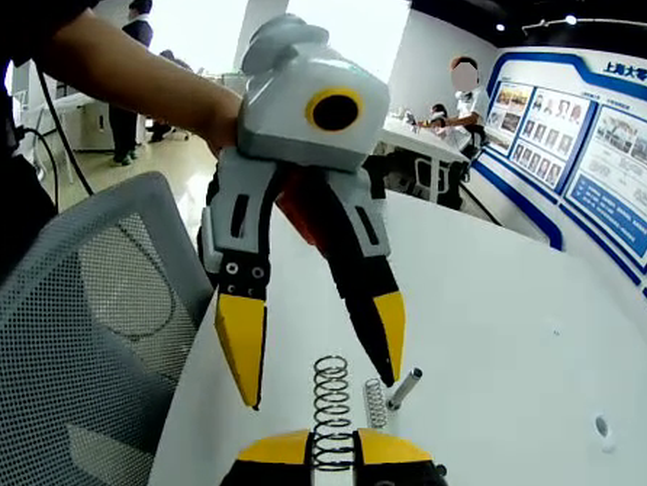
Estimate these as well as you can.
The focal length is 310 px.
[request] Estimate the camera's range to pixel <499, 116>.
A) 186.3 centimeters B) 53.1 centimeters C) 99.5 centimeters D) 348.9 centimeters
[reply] D
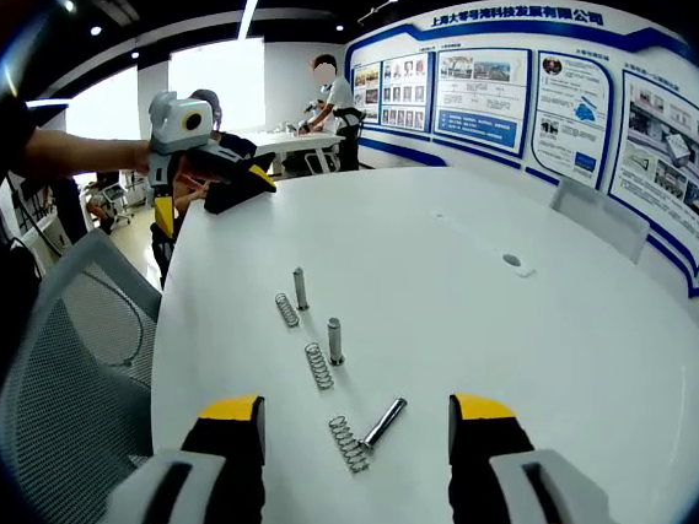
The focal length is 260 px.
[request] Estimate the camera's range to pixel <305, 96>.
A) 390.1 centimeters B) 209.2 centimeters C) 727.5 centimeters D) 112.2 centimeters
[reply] A
